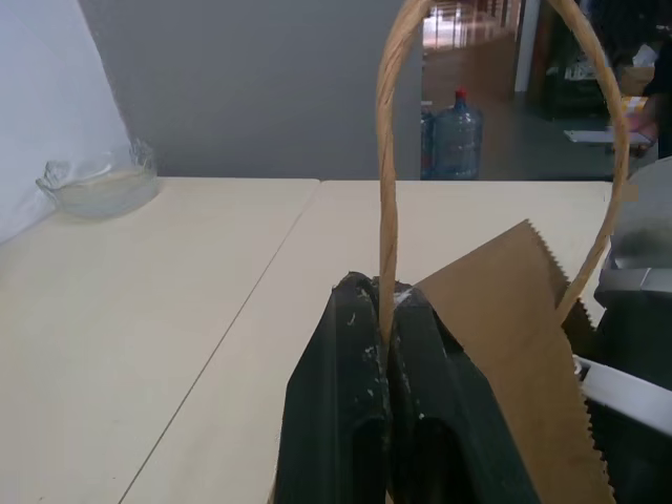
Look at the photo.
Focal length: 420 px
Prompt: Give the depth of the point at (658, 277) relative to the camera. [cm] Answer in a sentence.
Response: The range from the camera to the point at (658, 277) is 13.5 centimeters.

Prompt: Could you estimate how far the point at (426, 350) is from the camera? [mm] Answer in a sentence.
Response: Relative to the camera, the point at (426, 350) sits at a depth of 66 millimeters.

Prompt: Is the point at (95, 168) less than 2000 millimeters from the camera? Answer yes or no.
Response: Yes.

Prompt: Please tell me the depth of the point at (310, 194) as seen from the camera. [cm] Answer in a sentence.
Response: From the lens, the point at (310, 194) is about 58.7 centimeters away.

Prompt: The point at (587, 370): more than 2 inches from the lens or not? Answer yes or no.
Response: Yes.

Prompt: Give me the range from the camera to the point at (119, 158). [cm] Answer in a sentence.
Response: Seen from the camera, the point at (119, 158) lies at a depth of 66.8 centimeters.

